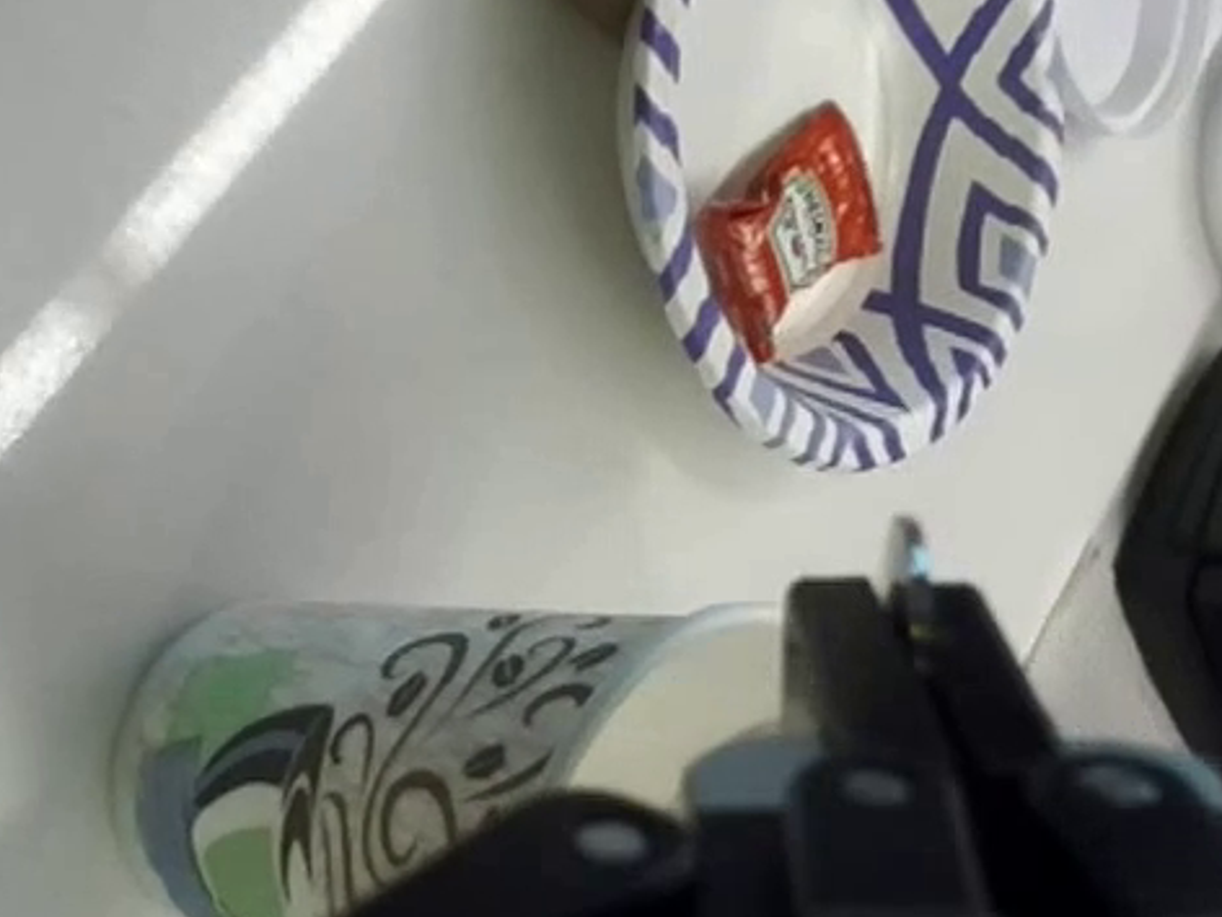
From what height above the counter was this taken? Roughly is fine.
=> ~28 centimeters
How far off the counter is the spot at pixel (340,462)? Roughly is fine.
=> ~0 centimeters
